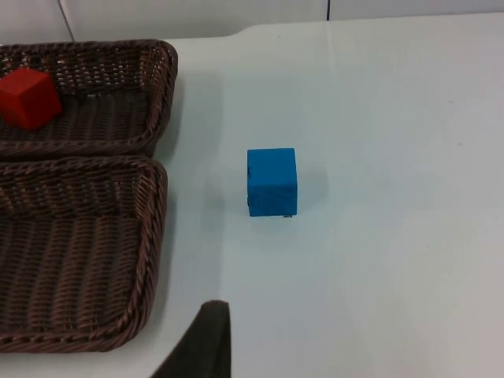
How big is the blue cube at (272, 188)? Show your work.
Real span: about 6.6 cm
Edges: (272, 149), (272, 215)
Span in pixels = 215 - 149 = 66 px
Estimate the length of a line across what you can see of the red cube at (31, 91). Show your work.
Real span: about 7.0 cm
Edges: (31, 69), (31, 130)
Span in pixels = 130 - 69 = 61 px
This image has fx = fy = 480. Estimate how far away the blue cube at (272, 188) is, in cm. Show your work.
Depth = focal length * real span / span in pixels = 480 * 6.6 / 66 = 48.0 cm
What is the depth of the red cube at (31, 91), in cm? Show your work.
Depth = focal length * real span / span in pixels = 480 * 7.0 / 61 = 55.1 cm
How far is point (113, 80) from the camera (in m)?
0.61
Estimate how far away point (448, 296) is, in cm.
41.6
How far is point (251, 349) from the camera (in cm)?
39.7
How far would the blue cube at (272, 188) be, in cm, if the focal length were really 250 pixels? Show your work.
Depth = focal length * real span / span in pixels = 250 * 6.6 / 66 = 25.0 cm
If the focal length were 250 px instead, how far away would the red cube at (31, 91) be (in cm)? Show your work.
Depth = focal length * real span / span in pixels = 250 * 7.0 / 61 = 28.7 cm
